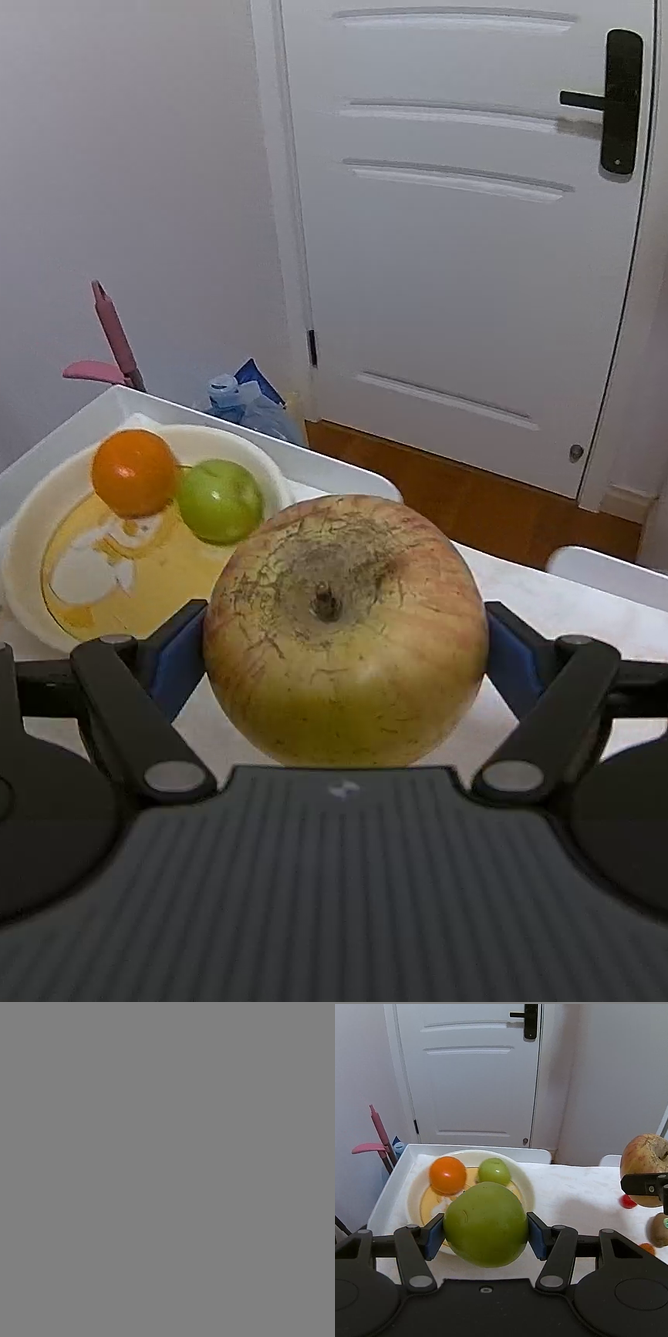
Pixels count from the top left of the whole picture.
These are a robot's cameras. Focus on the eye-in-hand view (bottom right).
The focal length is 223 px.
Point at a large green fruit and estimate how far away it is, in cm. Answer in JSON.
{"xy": [485, 1224], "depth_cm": 11.6}
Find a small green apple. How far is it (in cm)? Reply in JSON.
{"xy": [494, 1170], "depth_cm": 33.9}
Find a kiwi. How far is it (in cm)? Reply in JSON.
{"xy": [663, 1231], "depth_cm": 25.9}
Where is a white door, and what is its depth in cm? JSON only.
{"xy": [468, 1051], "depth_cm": 107.3}
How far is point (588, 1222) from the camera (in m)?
0.321
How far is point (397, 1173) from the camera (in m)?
0.363
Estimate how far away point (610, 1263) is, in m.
0.064
